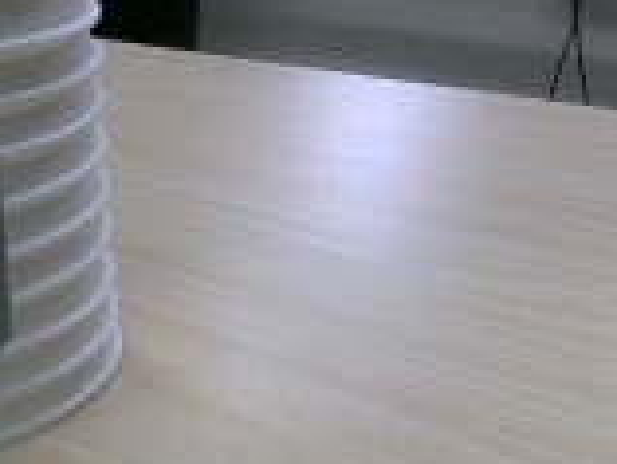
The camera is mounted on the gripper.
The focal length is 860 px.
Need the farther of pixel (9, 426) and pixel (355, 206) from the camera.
pixel (355, 206)
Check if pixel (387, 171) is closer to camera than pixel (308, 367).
no
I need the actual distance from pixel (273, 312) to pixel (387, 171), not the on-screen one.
137mm
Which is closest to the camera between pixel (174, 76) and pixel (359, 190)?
pixel (359, 190)
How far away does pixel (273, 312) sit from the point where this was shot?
270mm
